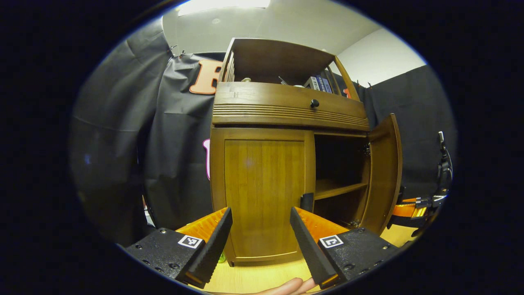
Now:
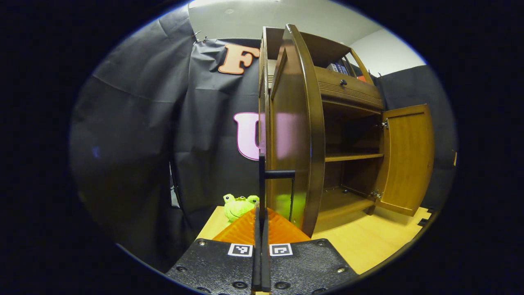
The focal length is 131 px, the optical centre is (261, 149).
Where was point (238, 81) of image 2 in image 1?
[209, 103]
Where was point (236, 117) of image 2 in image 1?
[204, 143]
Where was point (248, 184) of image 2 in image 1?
hidden
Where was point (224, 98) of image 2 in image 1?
[193, 122]
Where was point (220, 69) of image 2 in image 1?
[191, 88]
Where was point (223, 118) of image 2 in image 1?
[192, 144]
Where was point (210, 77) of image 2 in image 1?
[180, 98]
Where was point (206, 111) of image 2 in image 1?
[173, 137]
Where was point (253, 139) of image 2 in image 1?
hidden
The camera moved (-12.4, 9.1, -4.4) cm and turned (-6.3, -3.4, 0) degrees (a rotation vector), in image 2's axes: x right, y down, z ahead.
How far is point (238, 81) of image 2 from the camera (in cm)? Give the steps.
Same point in image 1: (209, 103)
Lens distortion: too large to triangulate
Depth by eye ~ 69.0 cm
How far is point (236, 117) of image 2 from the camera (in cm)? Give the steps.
Same point in image 1: (204, 143)
Lens distortion: too large to triangulate
Depth by eye ~ 70.4 cm
